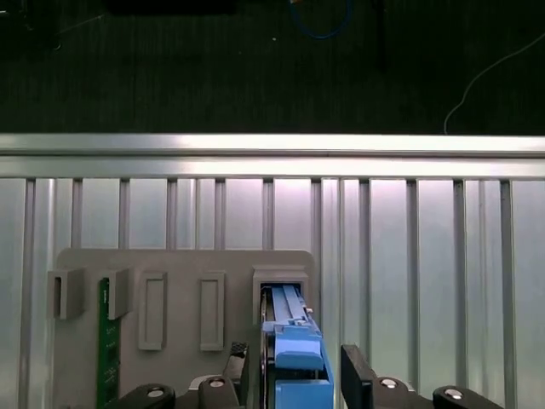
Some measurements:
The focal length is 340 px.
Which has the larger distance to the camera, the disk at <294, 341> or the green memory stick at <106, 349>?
green memory stick

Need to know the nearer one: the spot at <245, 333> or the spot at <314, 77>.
spot at <245, 333>

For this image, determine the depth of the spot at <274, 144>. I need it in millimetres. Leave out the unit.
276

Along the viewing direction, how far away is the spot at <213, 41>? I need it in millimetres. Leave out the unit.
1066

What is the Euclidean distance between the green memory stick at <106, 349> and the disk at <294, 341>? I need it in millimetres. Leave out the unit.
183

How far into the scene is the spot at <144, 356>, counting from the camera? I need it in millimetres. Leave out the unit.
262

